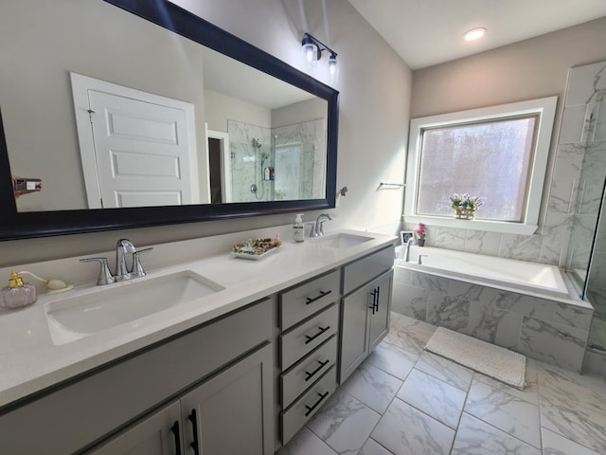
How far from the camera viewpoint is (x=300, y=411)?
44.7 inches

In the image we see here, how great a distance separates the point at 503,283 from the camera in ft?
6.43

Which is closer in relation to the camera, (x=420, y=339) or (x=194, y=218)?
(x=194, y=218)

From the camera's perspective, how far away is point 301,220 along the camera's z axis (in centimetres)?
170

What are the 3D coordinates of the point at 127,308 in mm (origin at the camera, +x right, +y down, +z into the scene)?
(-612, 282, 874)

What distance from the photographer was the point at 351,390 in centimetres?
155

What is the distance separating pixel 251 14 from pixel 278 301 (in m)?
1.43

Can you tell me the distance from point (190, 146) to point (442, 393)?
198 cm

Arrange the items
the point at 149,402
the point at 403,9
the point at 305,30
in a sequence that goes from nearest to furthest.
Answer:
the point at 149,402, the point at 305,30, the point at 403,9

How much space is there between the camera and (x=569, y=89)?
2.14m

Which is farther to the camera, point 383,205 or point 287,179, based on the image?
point 383,205

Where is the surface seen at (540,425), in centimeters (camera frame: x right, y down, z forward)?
(126, 105, 133)

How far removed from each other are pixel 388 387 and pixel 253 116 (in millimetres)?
1823

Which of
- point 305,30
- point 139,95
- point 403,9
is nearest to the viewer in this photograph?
point 139,95

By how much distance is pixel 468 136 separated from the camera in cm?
273

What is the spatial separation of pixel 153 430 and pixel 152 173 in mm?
875

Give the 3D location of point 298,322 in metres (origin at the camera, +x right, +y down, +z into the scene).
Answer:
(-0.02, 0.40, 1.05)

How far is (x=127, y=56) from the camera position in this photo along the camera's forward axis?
37.0 inches

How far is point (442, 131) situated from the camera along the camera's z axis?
287 centimetres

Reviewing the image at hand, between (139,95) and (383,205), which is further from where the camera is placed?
(383,205)

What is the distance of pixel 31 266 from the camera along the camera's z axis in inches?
31.6

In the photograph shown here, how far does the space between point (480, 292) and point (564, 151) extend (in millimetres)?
1485

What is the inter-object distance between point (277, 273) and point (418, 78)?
3.01 m
